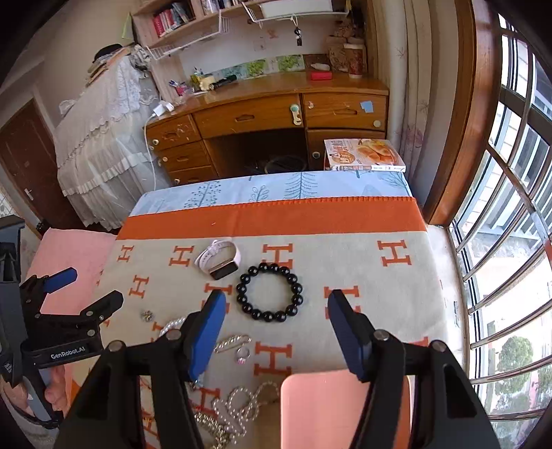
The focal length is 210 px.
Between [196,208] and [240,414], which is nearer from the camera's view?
[240,414]

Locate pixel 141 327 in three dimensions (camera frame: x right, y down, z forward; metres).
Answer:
(-0.225, 0.150, 0.276)

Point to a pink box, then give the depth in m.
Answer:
(345, 407), 0.172 m

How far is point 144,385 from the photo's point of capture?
8.48 inches

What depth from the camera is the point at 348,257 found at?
289mm

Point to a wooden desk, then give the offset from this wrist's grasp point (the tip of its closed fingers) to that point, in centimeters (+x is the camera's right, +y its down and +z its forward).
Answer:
[269,117], offset (-3.0, -53.5, 64.1)

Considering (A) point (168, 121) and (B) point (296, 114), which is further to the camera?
(A) point (168, 121)

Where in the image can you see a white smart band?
[218,259]

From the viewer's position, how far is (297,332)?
0.795 ft

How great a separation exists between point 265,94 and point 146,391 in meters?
0.94

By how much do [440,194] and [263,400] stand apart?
0.78 meters

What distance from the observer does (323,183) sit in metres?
0.39

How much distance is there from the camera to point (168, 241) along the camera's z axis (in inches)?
14.95

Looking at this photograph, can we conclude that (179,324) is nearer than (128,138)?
Yes

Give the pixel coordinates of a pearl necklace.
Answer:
(241, 404)

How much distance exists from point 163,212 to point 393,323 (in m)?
0.50

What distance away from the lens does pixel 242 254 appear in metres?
0.33

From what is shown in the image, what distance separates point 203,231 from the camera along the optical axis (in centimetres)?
37.5

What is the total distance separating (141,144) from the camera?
0.98 meters

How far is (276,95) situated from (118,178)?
1.11m

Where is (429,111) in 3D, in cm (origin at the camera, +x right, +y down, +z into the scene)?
(55.7, -46.1, 51.4)

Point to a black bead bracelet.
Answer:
(270, 292)

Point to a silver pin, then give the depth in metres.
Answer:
(232,342), 0.247 metres
